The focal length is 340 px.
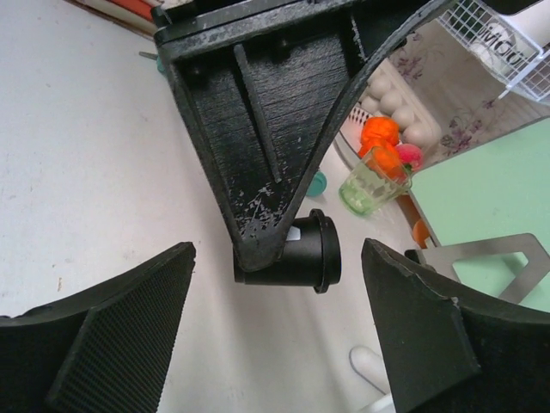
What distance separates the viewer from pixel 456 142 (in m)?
0.657

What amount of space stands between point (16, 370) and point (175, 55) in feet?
0.286

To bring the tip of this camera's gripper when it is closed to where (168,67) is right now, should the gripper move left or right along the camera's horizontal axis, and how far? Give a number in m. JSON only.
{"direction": "left", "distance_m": 0.028}

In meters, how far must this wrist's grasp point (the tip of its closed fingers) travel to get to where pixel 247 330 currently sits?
0.152

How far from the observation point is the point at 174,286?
0.123 meters

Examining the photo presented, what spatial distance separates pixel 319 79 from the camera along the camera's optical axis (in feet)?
0.369

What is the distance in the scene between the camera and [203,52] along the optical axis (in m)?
0.102

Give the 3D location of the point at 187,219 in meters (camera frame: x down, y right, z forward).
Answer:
(0.010, -0.082, 0.309)

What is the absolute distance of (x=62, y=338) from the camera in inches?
2.40

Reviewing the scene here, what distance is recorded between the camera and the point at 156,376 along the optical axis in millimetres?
106

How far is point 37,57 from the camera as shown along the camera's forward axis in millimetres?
323

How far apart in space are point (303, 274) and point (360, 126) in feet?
1.815

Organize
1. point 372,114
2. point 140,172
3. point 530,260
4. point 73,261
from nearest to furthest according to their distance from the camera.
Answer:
point 73,261, point 140,172, point 530,260, point 372,114

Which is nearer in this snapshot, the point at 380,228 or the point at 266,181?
the point at 266,181

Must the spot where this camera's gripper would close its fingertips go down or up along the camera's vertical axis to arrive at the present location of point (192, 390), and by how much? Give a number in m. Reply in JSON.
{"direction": "down", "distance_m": 0.104}

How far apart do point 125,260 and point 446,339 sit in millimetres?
236

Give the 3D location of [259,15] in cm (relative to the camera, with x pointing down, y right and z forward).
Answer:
(-5.7, -0.5, 9.9)

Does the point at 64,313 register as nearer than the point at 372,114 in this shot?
Yes

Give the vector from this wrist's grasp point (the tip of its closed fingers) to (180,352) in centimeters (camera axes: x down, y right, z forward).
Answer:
(8.3, -6.3, 8.7)

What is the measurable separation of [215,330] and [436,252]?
32.6cm

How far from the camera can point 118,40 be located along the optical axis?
41.0 cm

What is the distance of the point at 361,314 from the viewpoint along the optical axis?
0.361 metres

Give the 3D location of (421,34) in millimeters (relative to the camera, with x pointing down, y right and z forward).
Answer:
(-379, 314, 730)

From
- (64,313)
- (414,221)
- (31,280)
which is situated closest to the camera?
(64,313)

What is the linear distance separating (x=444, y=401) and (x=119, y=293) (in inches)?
3.30
